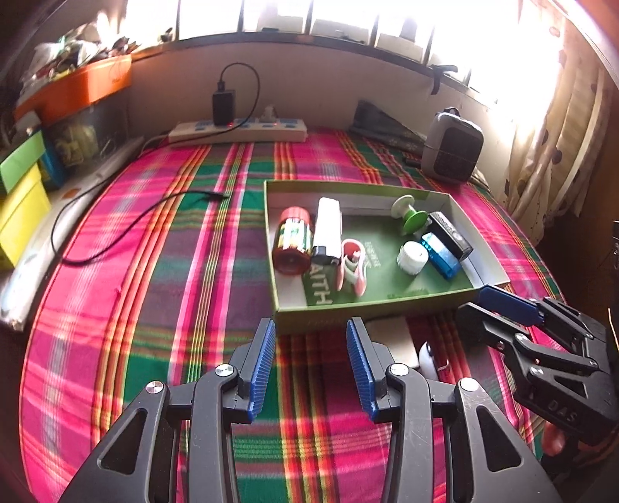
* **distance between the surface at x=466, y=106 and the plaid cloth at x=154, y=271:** 0.736 meters
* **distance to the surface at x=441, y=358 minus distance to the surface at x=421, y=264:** -0.041 meters
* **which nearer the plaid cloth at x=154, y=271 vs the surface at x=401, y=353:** The surface at x=401, y=353
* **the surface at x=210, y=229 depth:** 0.222 meters
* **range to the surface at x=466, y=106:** 0.425 meters
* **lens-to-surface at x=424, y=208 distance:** 0.284 meters
